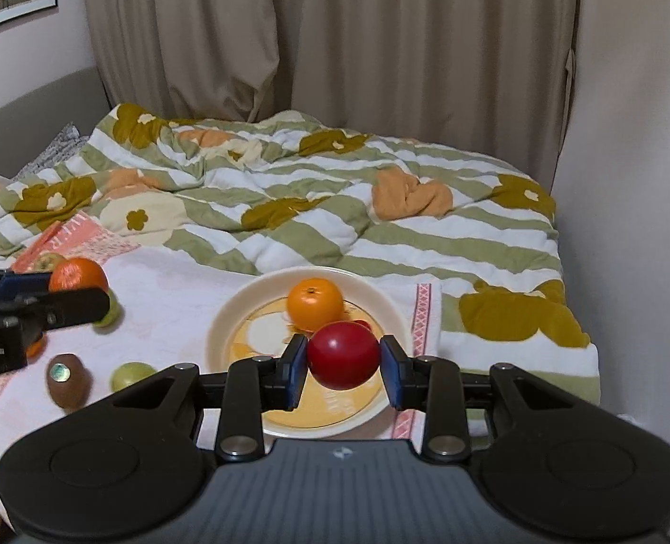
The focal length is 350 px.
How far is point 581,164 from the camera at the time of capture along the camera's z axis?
883mm

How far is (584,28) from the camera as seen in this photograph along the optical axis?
2.376 ft

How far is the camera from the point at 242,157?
1.103m

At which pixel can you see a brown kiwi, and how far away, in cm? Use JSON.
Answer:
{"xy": [69, 380], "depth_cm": 27.6}

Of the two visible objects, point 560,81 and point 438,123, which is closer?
point 560,81

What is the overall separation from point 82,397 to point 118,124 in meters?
1.163

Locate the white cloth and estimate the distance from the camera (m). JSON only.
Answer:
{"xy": [180, 290], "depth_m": 0.422}

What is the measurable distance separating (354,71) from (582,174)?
36.53 inches

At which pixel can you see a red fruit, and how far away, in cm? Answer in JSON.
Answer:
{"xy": [344, 355], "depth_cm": 13.3}

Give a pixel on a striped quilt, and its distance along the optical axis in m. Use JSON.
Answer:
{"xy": [337, 195], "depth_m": 0.841}

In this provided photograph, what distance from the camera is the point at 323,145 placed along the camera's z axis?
116.6 cm

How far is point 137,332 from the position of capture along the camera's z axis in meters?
0.370

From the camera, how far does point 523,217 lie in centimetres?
83.1

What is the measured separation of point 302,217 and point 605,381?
816 mm

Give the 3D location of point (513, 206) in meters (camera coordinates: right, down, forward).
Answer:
(0.495, -0.179, 0.885)

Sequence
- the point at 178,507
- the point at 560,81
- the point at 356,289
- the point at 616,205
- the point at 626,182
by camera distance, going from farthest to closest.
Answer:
the point at 560,81
the point at 616,205
the point at 626,182
the point at 356,289
the point at 178,507

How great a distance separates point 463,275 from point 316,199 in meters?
0.435

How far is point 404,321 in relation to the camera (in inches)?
13.52

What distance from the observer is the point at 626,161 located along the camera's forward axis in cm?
61.6

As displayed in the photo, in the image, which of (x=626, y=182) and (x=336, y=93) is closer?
(x=626, y=182)

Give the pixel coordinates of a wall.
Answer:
[645, 157]

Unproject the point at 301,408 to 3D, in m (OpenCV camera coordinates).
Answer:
(-0.031, 0.123, 0.305)
